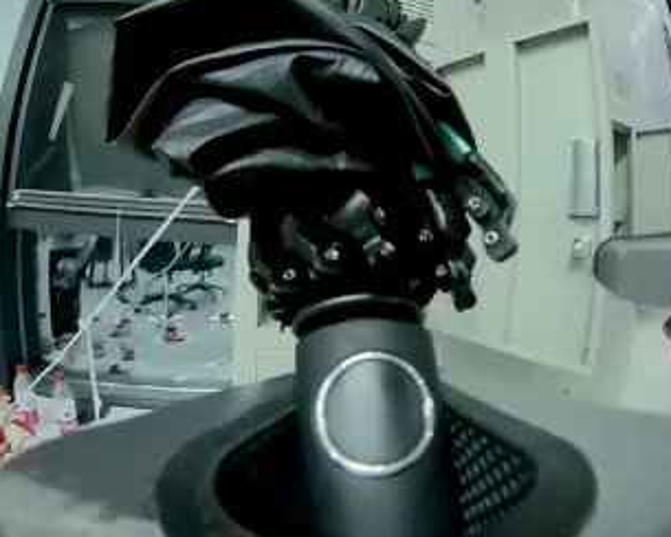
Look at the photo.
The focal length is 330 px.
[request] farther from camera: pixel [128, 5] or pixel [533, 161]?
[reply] pixel [128, 5]
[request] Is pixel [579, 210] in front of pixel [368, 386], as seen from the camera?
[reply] No.
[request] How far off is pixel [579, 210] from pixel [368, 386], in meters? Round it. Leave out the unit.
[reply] 0.34
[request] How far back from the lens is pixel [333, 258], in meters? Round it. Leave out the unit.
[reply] 0.09
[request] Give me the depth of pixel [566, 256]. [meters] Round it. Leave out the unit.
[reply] 0.32
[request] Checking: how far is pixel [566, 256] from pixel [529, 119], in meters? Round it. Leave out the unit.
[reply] 0.17
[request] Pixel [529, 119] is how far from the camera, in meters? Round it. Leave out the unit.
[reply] 0.33
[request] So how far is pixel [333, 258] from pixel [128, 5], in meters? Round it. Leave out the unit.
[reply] 1.49
